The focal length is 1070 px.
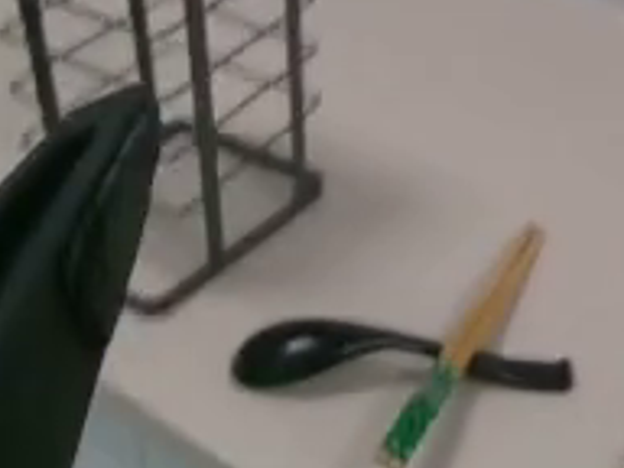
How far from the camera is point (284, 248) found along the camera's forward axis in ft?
2.017

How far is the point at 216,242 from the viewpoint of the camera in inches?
22.91

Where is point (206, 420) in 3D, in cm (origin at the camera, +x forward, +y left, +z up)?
(51.0, 4.6, -8.5)

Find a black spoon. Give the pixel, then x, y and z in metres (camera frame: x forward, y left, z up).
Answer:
[342,352], at (0.513, -0.016, -0.056)

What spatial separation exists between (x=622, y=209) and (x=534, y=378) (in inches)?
6.97

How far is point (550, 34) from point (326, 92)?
0.219 metres

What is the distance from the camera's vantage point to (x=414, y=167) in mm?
683

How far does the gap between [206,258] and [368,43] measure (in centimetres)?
29.8

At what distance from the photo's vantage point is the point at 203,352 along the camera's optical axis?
1.792 ft

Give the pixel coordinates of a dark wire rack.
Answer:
(157, 34)

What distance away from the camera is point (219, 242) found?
0.584 metres

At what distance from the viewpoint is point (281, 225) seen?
0.629m

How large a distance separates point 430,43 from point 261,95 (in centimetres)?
16.1

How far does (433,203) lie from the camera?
653 mm

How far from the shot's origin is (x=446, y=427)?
505mm

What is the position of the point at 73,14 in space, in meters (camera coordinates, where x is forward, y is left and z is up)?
(0.843, 0.180, 0.169)
